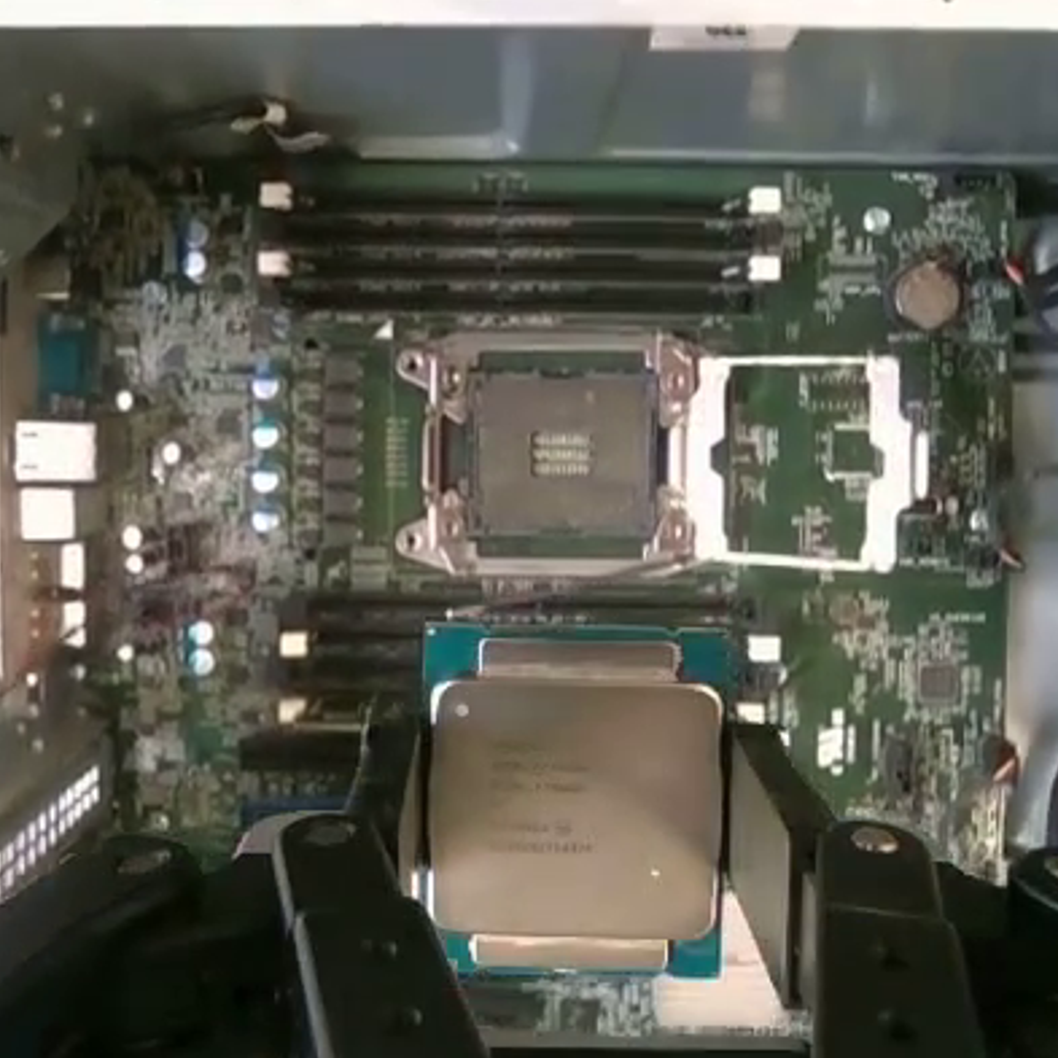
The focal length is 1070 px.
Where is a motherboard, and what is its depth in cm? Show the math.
Pixel: (415, 394)
Opposite edges: (113, 501), (998, 523)
Size in the image = √((998 - 113)² + (523 - 501)²) = 885 px
True size ≈ 28.2 cm
Distance = focal length · true size / size in the image = 1070 · 28.2 / 885 = 34.1 cm
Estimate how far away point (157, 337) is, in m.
0.337
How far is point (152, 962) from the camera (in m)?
0.095
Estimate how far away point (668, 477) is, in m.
0.332
